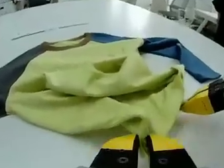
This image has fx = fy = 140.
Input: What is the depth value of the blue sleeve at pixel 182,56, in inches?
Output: Close to 12.5 inches.
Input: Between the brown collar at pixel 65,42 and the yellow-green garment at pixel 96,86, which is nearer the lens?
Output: Pretty sure it's the yellow-green garment.
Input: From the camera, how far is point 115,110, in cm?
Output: Its depth is about 17.1 centimetres.
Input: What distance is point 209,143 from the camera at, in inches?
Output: Maybe 5.7 inches.
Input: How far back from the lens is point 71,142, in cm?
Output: About 15.0 centimetres.
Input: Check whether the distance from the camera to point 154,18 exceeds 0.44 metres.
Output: Yes
